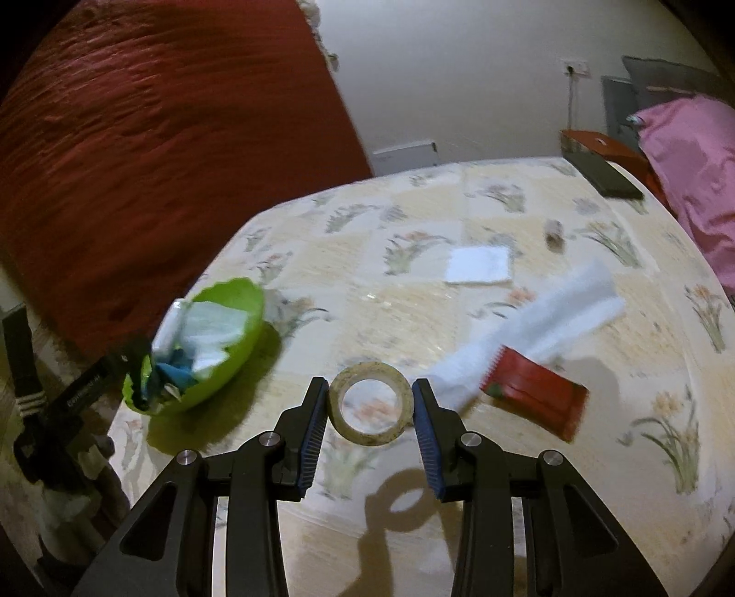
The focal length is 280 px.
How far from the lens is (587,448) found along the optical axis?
115 millimetres

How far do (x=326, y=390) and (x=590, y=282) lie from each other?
0.682ft

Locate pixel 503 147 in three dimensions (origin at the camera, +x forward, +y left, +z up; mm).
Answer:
(1306, -787, 953)

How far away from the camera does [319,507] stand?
0.149 metres

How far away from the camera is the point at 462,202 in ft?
1.067

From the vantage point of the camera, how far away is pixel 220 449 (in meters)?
0.202

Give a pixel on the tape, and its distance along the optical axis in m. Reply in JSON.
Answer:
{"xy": [368, 403], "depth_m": 0.193}

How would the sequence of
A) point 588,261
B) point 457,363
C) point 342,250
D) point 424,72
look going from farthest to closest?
point 424,72, point 342,250, point 588,261, point 457,363

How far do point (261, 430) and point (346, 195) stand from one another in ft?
1.301

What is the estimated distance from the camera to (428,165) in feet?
5.144

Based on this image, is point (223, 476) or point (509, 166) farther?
point (509, 166)

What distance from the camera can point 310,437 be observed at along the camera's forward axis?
0.082 meters

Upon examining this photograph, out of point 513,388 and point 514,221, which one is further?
point 514,221

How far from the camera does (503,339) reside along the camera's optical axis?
0.583 feet

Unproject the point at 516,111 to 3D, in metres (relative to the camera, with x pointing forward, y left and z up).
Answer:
(1.113, -0.817, 1.105)

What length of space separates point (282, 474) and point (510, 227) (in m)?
0.298

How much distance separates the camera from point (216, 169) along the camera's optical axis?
687 mm

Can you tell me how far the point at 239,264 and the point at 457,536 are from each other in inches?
18.19
